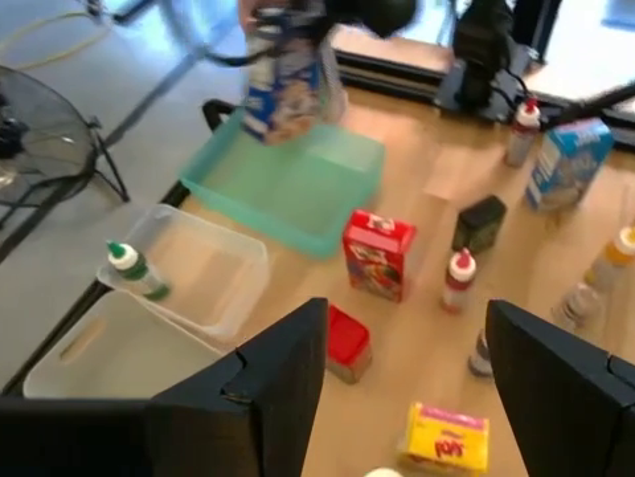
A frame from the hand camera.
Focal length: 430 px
From the jaws, how far left or right is the small black box near (x=482, y=217)?
=> Right 5.1 inches.
Give me the range from the camera to the small black box near (x=482, y=217).
=> Roughly 20.5 inches.
fingertips—the red box near (x=379, y=237) distance?
=> Roughly 13.9 inches.
